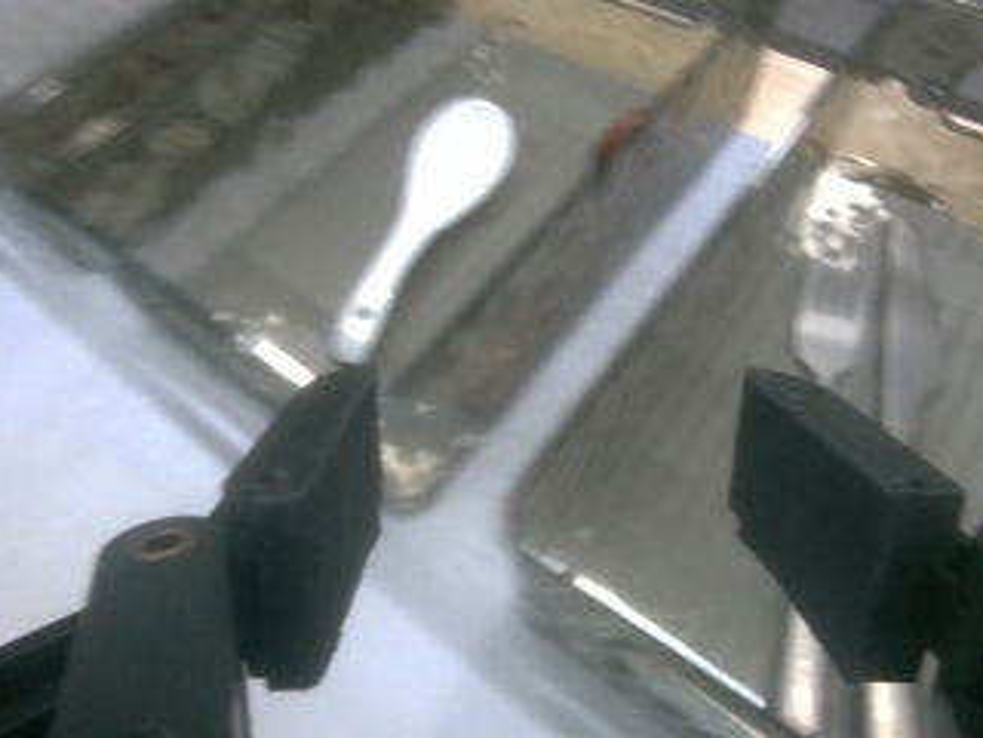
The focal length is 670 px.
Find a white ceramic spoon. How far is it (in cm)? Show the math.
Position in the image: (462, 146)
Edge pixels: (332, 327), (497, 104)
Apparent size = √((497 − 332)² + (327 − 104)²) = 277 px
Real size ≈ 12.2 cm
Depth = focal length × real size / apparent size = 670 × 12.2 / 277 = 29.5 cm
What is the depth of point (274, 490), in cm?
6.7
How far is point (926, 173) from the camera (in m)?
0.290
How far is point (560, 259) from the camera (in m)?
0.212
